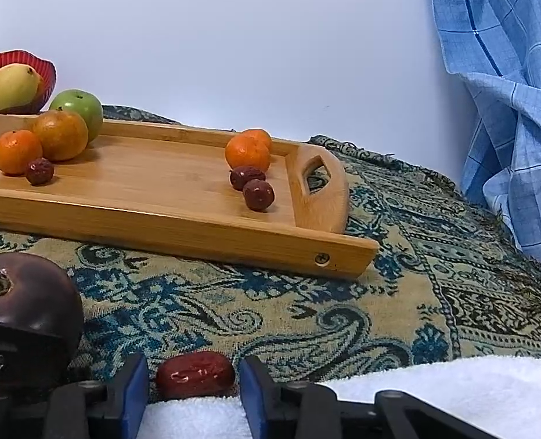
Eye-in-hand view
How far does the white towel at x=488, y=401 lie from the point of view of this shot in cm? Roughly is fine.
16
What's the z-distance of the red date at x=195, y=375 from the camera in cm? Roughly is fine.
14
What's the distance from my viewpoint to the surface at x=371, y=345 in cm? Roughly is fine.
21
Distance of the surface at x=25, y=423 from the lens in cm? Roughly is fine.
7
